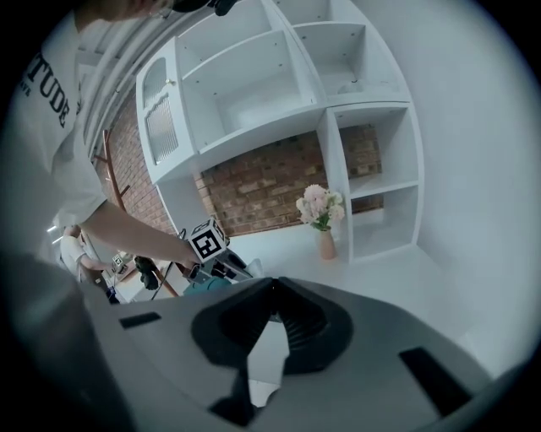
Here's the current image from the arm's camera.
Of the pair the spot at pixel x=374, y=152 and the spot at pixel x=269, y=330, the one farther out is the spot at pixel x=374, y=152.
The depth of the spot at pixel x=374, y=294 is 27.3 cm.
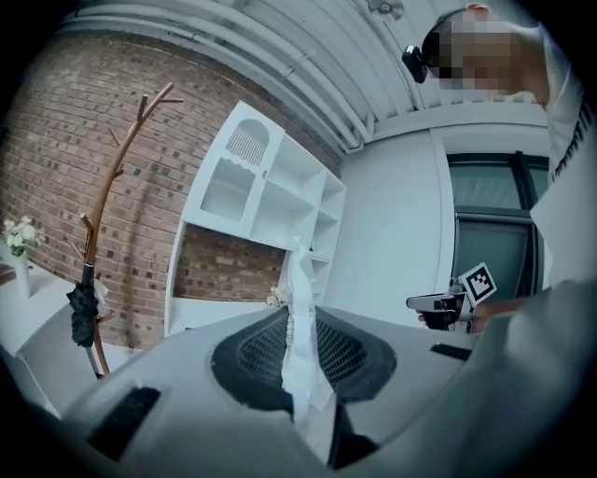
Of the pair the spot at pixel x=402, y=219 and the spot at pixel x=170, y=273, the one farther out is the spot at pixel x=402, y=219.
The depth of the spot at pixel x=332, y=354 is 7.2 cm.
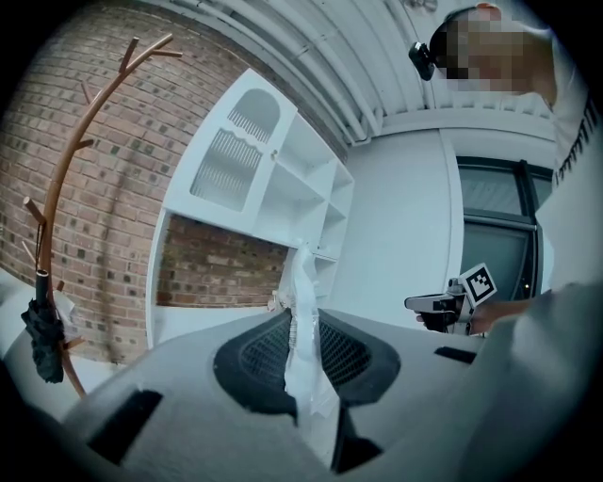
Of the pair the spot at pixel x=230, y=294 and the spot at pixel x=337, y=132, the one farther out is the spot at pixel x=337, y=132.
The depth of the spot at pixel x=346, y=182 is 107.2 cm.
